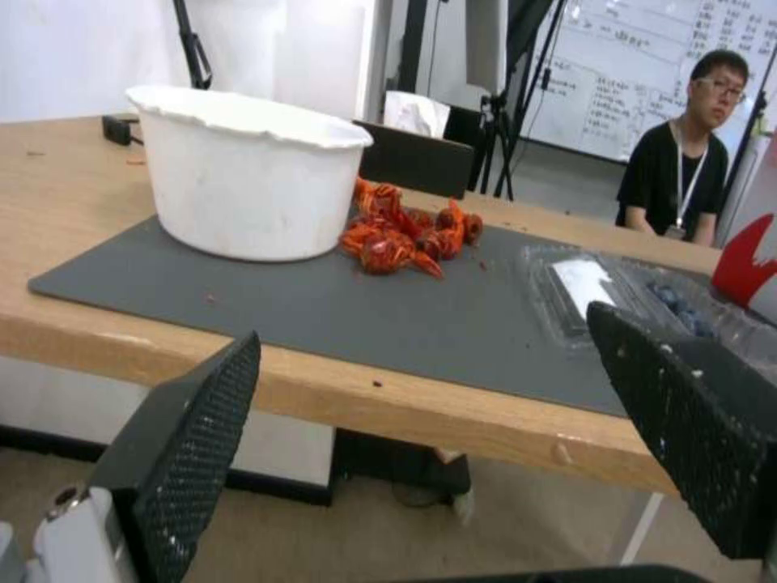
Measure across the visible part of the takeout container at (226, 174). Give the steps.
Real span ≈ 18.2 cm
Opposite edges: (147, 158), (351, 199)
Span in the image = √((351 - 147)² + (199 - 158)²) = 208 px
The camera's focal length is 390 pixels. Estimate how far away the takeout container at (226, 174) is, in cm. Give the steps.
Depth = focal length × real span / span in the image = 390 × 18.2 / 208 = 34.1 cm
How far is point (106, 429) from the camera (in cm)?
116.6
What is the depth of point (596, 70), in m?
2.529
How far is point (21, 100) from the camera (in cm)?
81.1
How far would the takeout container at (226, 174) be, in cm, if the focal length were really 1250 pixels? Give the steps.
Depth = focal length × real span / span in the image = 1250 × 18.2 / 208 = 109.4 cm
